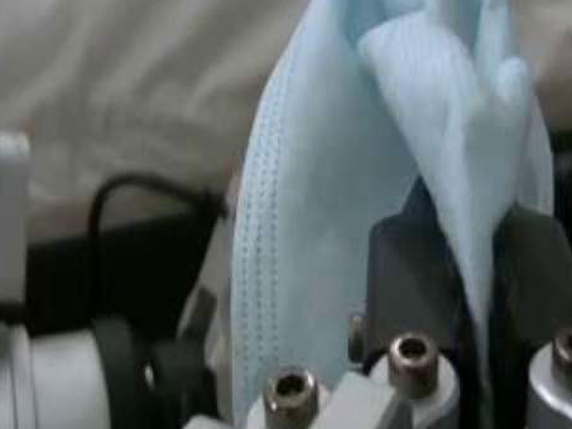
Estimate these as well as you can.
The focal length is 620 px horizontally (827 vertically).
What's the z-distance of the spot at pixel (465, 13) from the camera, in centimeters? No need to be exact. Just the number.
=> 14
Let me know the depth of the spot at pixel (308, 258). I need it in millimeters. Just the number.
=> 136
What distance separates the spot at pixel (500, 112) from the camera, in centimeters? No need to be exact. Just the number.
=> 12
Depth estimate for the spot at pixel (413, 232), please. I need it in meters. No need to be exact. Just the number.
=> 0.12
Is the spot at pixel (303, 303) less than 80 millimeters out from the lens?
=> no
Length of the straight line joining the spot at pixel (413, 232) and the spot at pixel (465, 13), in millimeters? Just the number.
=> 47
